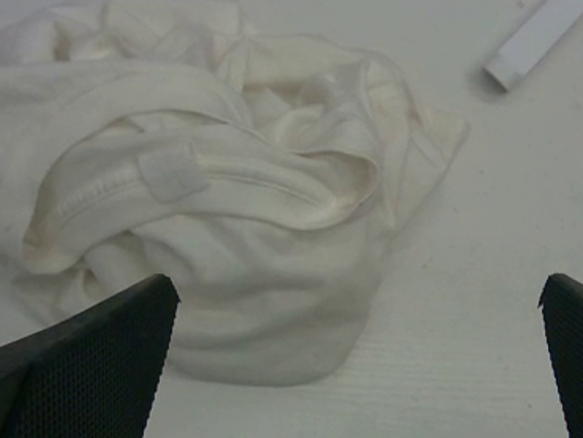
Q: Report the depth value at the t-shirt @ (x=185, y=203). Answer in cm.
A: 32 centimeters
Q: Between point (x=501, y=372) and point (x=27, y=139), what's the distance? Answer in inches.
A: 12 inches
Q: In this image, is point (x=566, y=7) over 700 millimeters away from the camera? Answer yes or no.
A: no
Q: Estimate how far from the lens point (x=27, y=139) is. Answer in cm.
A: 33 centimeters
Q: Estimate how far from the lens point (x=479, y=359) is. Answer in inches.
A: 16 inches
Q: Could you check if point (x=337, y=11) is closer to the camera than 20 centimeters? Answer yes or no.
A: no
